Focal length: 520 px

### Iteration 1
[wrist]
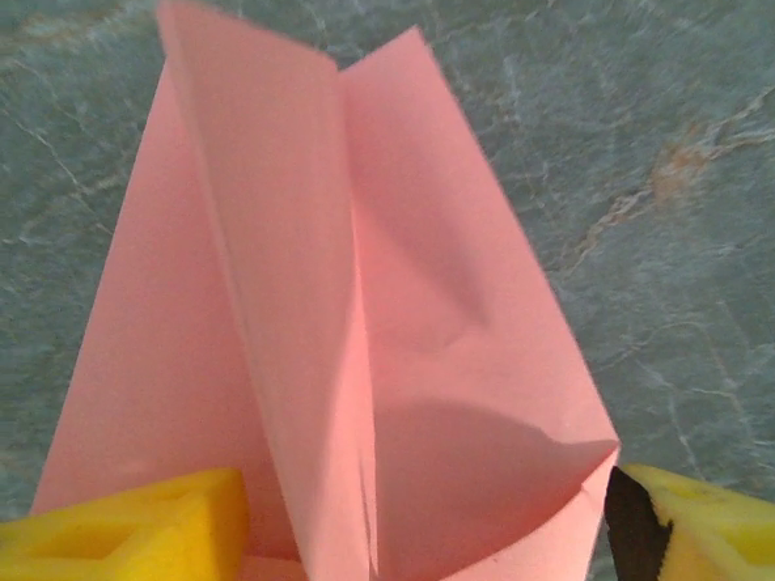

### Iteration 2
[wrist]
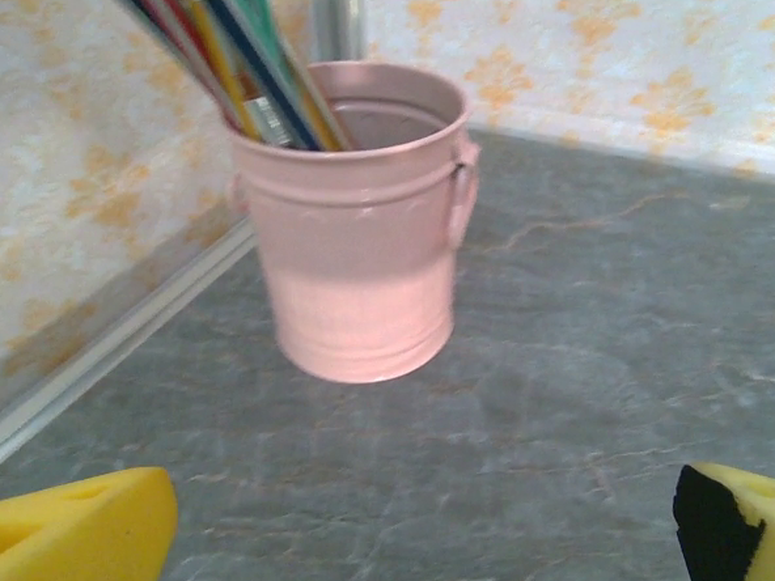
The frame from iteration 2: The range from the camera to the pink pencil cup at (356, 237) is seven inches.
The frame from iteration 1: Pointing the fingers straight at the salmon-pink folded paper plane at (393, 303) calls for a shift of zero inches left and one inch up.
